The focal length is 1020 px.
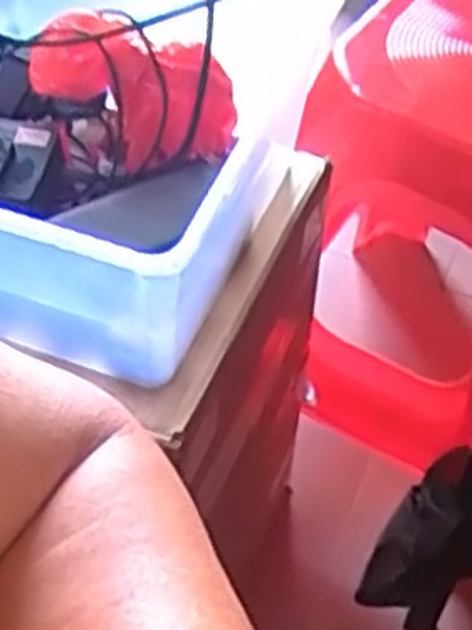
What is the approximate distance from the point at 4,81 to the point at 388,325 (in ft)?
2.59

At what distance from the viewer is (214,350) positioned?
67.4 cm

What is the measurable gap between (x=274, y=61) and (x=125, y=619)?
1.759 ft

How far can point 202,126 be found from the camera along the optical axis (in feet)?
2.54

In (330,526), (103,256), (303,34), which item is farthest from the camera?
(330,526)

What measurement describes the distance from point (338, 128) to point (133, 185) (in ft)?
0.75

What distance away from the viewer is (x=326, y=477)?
1.18 m

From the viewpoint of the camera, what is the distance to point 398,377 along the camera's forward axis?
3.341 ft

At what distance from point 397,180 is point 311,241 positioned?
0.10 meters

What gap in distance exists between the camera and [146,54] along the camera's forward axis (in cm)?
74.3

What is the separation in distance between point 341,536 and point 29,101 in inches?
24.91

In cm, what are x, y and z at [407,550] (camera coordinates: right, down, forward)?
(14.0, 19.3, 84.5)

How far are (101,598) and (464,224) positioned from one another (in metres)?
0.65

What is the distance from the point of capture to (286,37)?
72.6cm

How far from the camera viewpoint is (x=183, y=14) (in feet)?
2.40

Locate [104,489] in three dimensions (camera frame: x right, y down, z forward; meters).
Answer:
(-0.040, 0.054, 0.312)

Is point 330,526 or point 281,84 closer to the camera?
point 281,84

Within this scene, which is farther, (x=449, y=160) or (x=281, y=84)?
(x=449, y=160)

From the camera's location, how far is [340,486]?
1172mm

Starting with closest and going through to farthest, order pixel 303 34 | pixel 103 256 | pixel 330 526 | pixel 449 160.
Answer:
pixel 103 256 < pixel 303 34 < pixel 449 160 < pixel 330 526

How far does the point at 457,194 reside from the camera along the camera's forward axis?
2.783ft

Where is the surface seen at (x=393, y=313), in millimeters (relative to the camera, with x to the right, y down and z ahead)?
(222, -2, 1456)

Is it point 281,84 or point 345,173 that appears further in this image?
point 345,173
